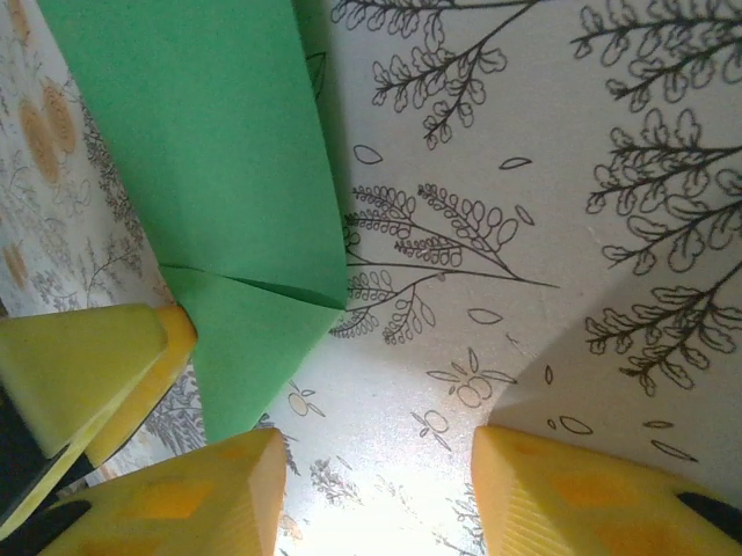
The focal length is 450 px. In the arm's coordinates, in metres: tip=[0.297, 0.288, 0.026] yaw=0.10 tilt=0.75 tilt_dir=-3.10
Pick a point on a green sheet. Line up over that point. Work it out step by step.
Green sheet: at (197, 89)
Where the gripper would land: (417, 418)
Offset right in the picture ≈ -0.061 m
Offset up in the picture ≈ 0.069 m
Picture right, in the arm's axes = (cos(yaw), sin(yaw)) = (cos(0.10), sin(0.10)) = (0.995, 0.100)
Picture up, in the arm's axes = (-sin(yaw), cos(yaw)) = (-0.100, 0.995)
Move = offset right * picture right + offset up * picture up = -0.061 * (0.995, 0.100) + 0.069 * (-0.100, 0.995) = (-0.068, 0.063) m
New position = tip + move = (0.297, 0.288) + (-0.068, 0.063) = (0.229, 0.351) m
Length of the move = sqrt((-0.068)^2 + 0.063^2) = 0.093 m
Lined up before the move (within 0.02 m)? 0.093 >= 0.02, so no
